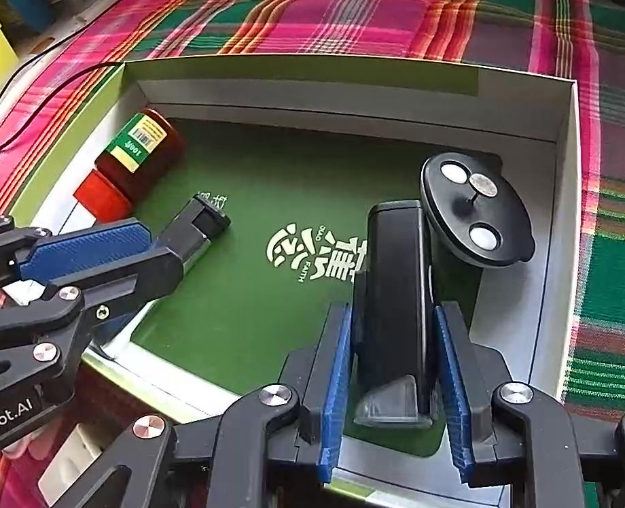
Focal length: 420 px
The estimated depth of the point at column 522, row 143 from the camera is 15.1 cm.
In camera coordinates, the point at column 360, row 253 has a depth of 15.2 cm.
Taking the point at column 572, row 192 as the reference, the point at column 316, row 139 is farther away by 7.9 cm.
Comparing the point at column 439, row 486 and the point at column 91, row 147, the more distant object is the point at column 91, row 147.
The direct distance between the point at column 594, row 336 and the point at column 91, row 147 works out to 25.9 cm.
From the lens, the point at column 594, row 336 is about 11.4 cm away.
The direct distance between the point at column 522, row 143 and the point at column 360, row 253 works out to 8.1 cm.
